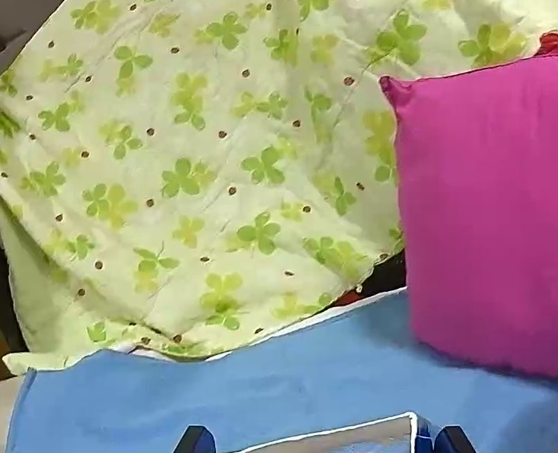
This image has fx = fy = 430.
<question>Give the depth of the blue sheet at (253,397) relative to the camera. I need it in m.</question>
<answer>0.556</answer>
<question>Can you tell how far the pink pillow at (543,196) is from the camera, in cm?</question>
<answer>35.3</answer>
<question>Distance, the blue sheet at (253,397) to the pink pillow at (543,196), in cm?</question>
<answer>44.8</answer>
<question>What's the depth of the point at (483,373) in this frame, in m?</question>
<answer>0.442</answer>
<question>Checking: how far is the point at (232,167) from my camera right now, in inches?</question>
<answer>40.4</answer>
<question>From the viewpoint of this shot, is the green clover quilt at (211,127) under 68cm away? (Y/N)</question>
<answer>N</answer>
